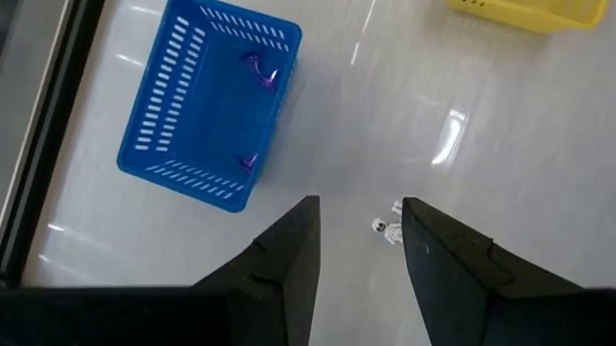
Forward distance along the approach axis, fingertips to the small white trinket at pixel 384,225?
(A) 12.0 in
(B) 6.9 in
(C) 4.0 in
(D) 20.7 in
B
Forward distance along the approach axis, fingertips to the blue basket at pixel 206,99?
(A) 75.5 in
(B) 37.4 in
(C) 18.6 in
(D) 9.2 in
D
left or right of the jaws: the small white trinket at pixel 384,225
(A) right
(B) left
A
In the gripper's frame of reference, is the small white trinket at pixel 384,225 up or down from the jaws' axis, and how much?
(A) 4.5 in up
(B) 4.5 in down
B
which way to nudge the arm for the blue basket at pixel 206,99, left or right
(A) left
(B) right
A
